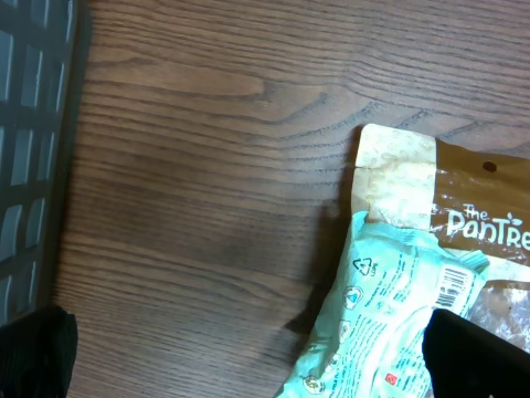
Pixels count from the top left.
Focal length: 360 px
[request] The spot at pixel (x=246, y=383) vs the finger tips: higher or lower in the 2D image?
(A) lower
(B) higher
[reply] A
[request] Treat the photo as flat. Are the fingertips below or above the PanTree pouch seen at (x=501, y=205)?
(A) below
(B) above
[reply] A
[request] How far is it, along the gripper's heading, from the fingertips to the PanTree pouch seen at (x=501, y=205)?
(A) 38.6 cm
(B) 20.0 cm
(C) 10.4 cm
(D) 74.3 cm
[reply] C
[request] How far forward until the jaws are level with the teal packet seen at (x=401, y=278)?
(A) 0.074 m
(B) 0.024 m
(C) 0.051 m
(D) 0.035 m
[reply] A
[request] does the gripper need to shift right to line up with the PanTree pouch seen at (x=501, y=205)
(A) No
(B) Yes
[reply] B
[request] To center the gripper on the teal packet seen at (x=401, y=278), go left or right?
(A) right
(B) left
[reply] A
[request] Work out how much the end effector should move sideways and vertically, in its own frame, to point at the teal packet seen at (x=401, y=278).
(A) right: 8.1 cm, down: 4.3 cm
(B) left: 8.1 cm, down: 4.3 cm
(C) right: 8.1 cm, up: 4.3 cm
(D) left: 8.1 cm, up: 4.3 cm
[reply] A
